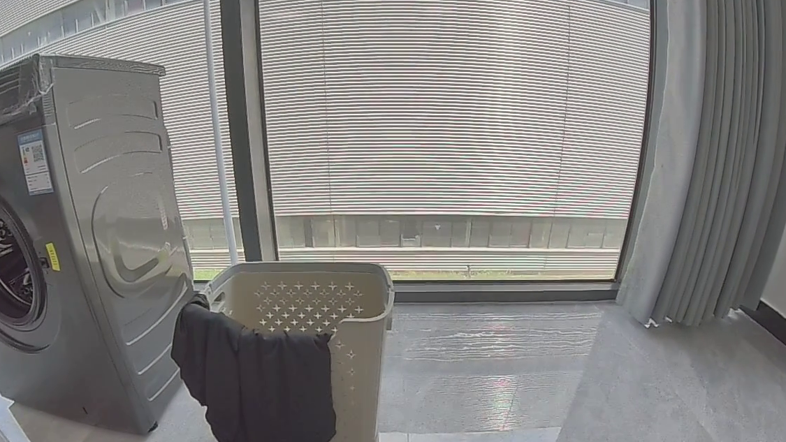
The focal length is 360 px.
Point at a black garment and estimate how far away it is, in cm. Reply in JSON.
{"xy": [261, 384], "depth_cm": 60.9}
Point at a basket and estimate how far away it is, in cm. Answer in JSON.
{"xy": [308, 298], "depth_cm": 84.9}
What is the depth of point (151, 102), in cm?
74.1
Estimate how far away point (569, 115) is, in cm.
111.1
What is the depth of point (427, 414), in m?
0.836
